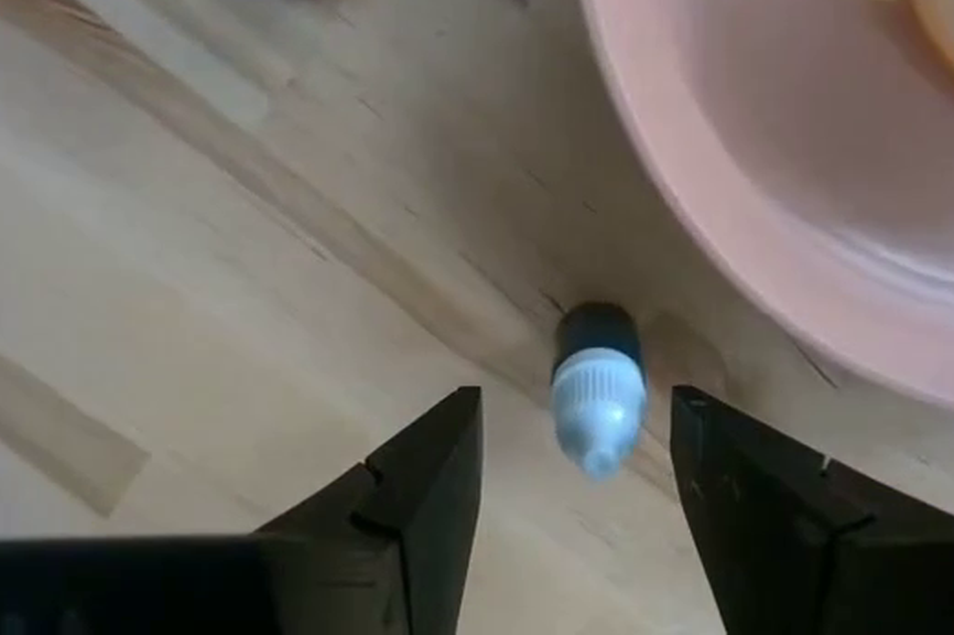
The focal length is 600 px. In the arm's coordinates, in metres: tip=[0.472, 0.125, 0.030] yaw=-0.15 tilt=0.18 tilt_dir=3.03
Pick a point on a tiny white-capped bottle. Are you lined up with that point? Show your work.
Tiny white-capped bottle: pixel (599, 379)
Spot straight below the gripper: (582, 408)
Offset right in the image: about 0.003 m
Offset up in the image: about 0.009 m
Image right, in the arm's axes = (cos(yaw), sin(yaw)) = (cos(-0.15), sin(-0.15)) = (0.989, -0.149)
Image up, in the arm's axes = (-sin(yaw), cos(yaw)) = (0.149, 0.989)
Move = offset right * image right + offset up * image up = 0.003 * (0.989, -0.149) + 0.009 * (0.149, 0.989) = (0.004, 0.008) m
New position = tip + move = (0.472, 0.125) + (0.004, 0.008) = (0.476, 0.133) m
Distance to move = sqrt(0.004^2 + 0.008^2) = 0.009 m
Lined up (within 0.02 m)? 0.009 < 0.02, so yes
